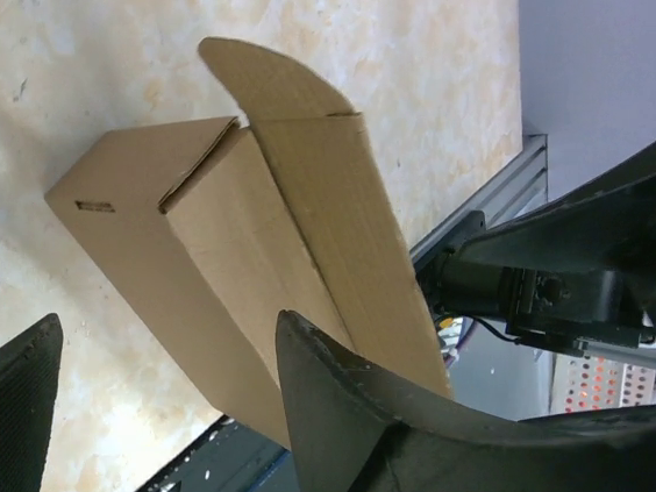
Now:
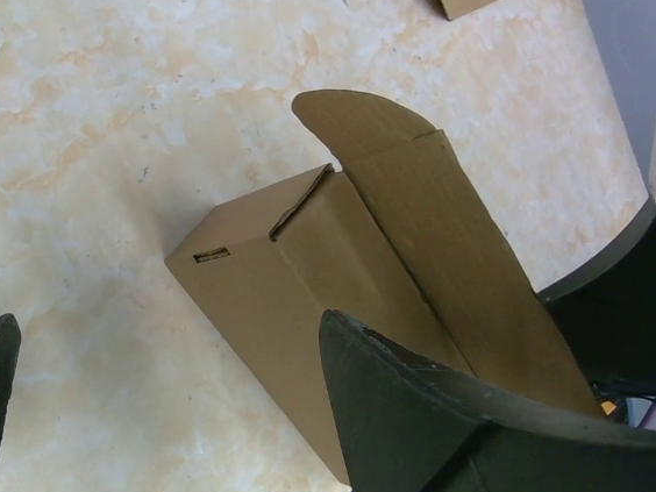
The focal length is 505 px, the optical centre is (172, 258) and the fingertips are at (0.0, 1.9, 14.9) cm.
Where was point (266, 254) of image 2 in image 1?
[155, 223]
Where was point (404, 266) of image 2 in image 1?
[299, 233]
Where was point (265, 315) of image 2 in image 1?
[151, 274]
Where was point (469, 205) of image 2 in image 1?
[373, 195]
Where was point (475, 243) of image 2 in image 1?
[372, 230]
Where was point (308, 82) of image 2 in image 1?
out of view
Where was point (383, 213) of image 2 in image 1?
[285, 179]
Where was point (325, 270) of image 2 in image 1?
[216, 241]
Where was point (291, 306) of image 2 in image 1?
[178, 275]
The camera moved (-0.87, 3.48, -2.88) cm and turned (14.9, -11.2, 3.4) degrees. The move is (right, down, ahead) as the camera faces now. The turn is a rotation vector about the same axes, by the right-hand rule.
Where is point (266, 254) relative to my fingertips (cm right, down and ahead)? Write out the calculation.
Match in image 1: (155, 223)
Lens distortion: small
Corrected for the turn = (155, 223) rotated by (-14.9, 11.2, -3.4) degrees = (257, 354)
Shift in y = 354 − 254 = 100 px
Pixels from centre = 354 − 258 = 96 px
Depth = (focal length × move down − pixels from centre × move ahead) ÷ shift = (505 × 3.48 − 96 × (-2.88)) ÷ 100 = (1757.4 − (-276.48)) ÷ 100 = 2033.88 ÷ 100 = 20.3 cm
Right of the camera = (x − centre x) × depth ÷ focal length = (266 − 172) × 20.3 ÷ 505 = 3.8 cm
Down from the camera = (y − centre y) × depth ÷ focal length = (254 − 258) × 20.3 ÷ 505 = -0.2 cm
From the fingertips = (right, down, depth) − fingertips = (3.8, -0.2, 20.3) − (0.0, 1.9, 14.9) = (3.8, -2.1, 5.4) cm
Between the fingers? no
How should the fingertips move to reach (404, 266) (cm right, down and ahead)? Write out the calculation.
Match in image 1: (299, 233)
Lens distortion: small
Corrected for the turn = (299, 233) rotated by (-14.9, 11.2, -3.4) degrees = (417, 358)
Shift in y = 358 − 266 = 92 px
Pixels from centre = 358 − 258 = 100 px
Depth = (focal length × move down − pixels from centre × move ahead) ÷ shift = (505 × 3.48 − 100 × (-2.88)) ÷ 92 = (1757.4 − (-288)) ÷ 92 = 2045.4 ÷ 92 = 22.2 cm
Right of the camera = (x − centre x) × depth ÷ focal length = (404 − 172) × 22.2 ÷ 505 = 10.2 cm
Down from the camera = (y − centre y) × depth ÷ focal length = (266 − 258) × 22.2 ÷ 505 = 0.4 cm
From the fingertips = (right, down, depth) − fingertips = (10.2, 0.4, 22.2) − (0.0, 1.9, 14.9) = (10.2, -1.5, 7.3) cm
Between the fingers? no
